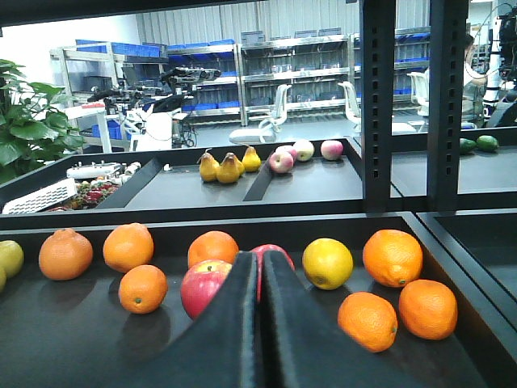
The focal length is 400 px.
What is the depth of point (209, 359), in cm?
6.5
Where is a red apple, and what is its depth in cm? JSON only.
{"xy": [280, 159], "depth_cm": 135.8}
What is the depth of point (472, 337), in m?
0.49
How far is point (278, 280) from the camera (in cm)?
9.6
